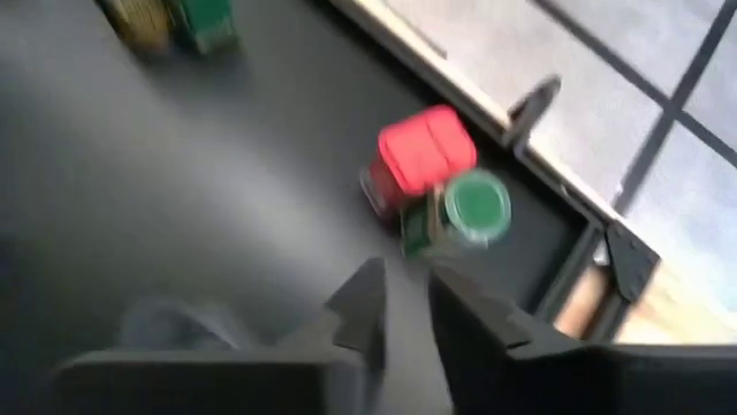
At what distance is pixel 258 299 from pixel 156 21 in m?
0.250

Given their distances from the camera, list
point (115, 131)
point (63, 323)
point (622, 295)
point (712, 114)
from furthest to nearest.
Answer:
point (712, 114), point (622, 295), point (115, 131), point (63, 323)

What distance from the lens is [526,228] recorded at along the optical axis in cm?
36.1

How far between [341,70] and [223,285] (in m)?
0.226

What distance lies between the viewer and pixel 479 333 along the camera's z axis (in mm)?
72

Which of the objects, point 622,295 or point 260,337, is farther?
point 622,295

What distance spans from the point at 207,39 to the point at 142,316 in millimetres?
245

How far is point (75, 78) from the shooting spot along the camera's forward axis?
31.2 cm

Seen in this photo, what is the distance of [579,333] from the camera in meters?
0.339

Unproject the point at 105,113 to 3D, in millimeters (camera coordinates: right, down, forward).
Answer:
(-225, -81, 309)

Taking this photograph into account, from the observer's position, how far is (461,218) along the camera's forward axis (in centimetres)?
23.6

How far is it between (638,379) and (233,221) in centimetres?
30.6

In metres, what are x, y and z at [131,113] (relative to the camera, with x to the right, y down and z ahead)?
(-0.206, -0.082, 0.314)

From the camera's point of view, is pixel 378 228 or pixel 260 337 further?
pixel 378 228

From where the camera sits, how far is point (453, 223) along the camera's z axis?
23.5 cm

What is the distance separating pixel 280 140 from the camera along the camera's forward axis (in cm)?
33.5

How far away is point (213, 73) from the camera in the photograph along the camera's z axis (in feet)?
1.112

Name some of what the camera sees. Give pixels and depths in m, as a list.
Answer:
- green-lidded jar [468,212]: 0.238 m
- red tin [425,152]: 0.268 m
